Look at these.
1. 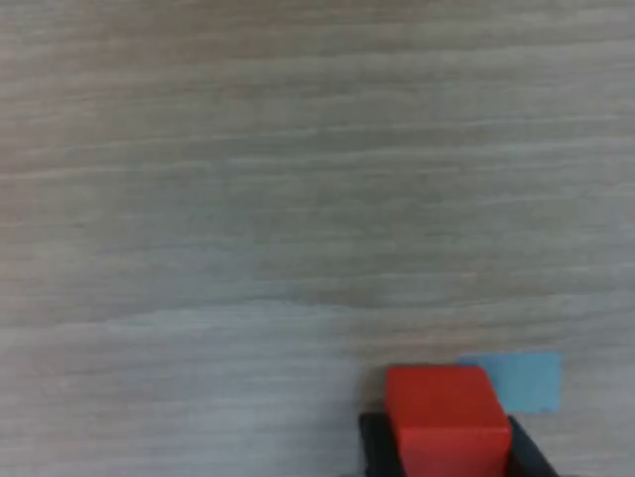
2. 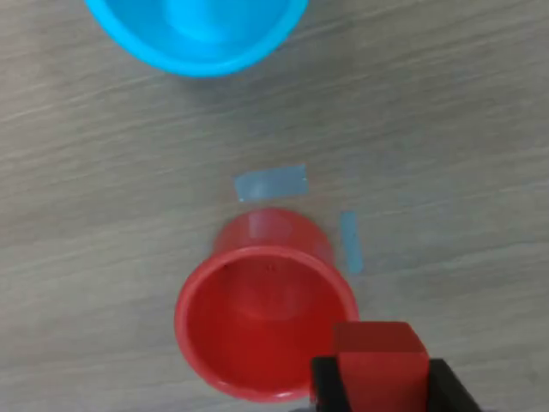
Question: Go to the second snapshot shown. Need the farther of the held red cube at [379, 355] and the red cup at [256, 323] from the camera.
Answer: red cup

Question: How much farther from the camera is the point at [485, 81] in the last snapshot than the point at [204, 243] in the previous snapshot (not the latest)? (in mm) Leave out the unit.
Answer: 142

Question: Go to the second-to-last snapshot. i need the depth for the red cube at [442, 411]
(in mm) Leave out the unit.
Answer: 143

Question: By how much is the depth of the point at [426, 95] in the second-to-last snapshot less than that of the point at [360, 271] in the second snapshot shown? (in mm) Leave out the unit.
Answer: 204

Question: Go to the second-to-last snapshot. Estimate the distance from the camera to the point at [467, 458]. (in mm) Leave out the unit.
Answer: 139

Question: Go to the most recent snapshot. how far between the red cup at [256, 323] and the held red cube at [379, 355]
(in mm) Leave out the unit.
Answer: 197

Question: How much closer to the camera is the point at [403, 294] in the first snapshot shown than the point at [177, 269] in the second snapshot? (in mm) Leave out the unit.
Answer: 190

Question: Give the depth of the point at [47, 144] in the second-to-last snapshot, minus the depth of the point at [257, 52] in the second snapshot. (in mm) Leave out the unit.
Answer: -79

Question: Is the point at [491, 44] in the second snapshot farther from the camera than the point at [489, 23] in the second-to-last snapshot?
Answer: yes

